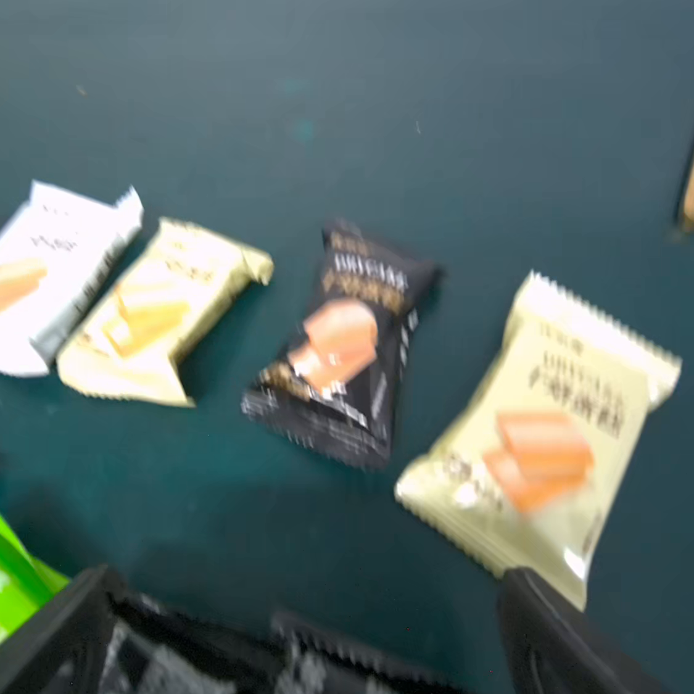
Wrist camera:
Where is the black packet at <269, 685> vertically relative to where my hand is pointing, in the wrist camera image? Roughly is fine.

down: 2 cm

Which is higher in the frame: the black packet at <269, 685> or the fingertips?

the fingertips

